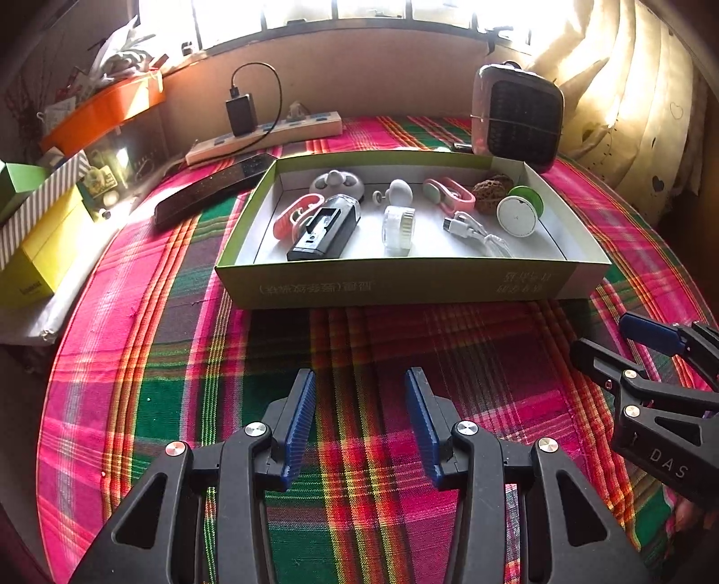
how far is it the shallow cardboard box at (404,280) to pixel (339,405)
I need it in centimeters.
About 6.7 centimeters.
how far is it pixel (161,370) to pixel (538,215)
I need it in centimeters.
About 28.0 centimeters.
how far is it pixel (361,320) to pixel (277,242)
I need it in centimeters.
About 9.0 centimeters.
